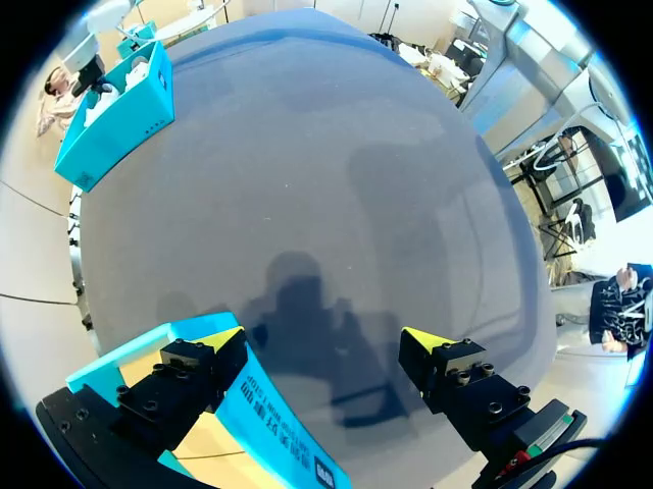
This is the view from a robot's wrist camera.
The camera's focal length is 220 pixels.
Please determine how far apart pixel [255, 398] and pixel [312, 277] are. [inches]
I'd say 6.6 inches.

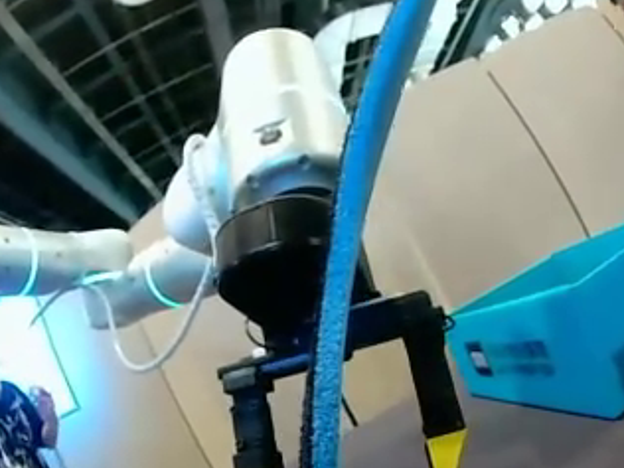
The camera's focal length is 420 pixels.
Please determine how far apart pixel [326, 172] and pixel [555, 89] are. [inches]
I'd say 81.6 inches.

